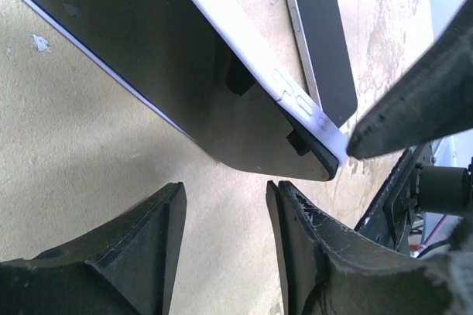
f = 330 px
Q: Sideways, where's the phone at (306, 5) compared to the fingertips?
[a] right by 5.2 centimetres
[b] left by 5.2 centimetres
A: a
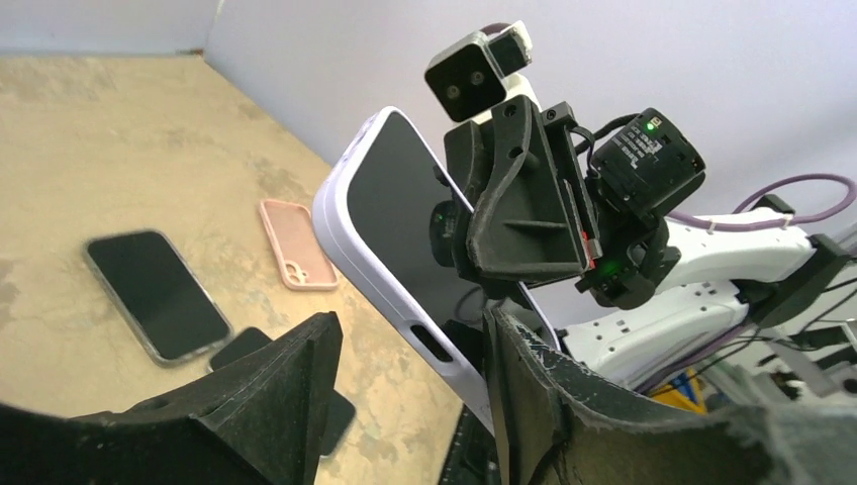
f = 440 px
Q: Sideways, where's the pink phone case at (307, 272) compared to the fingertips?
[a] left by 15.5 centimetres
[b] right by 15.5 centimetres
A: a
